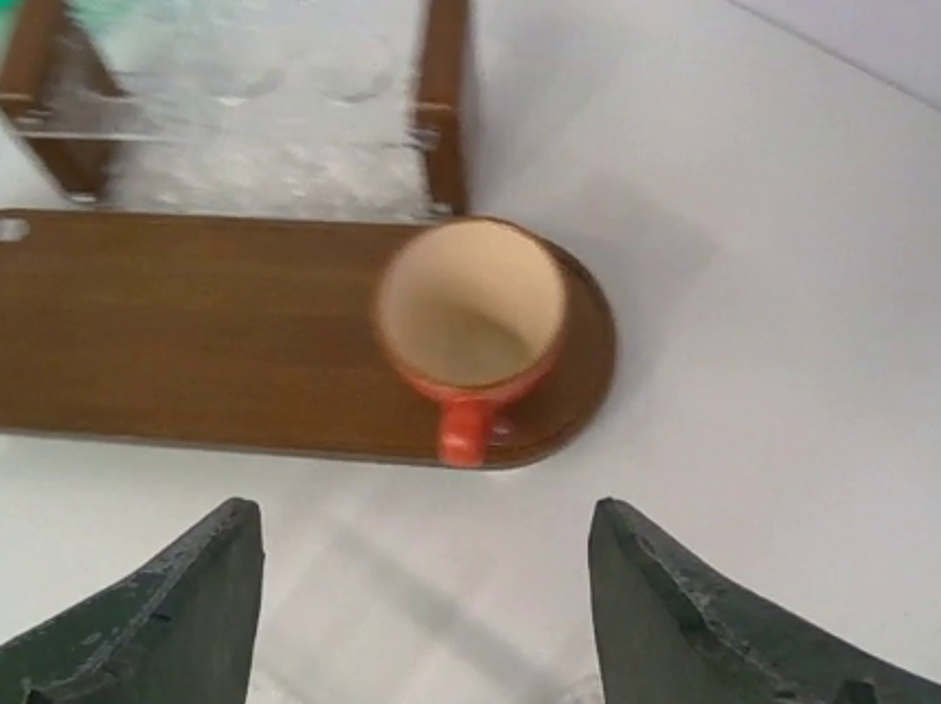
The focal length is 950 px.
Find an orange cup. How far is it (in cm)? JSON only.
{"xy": [470, 323], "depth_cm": 31.5}
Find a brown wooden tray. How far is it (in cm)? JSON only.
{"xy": [134, 336], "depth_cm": 38.3}
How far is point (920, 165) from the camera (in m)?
0.41
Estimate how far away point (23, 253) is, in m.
0.40
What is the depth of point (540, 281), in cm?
31.6
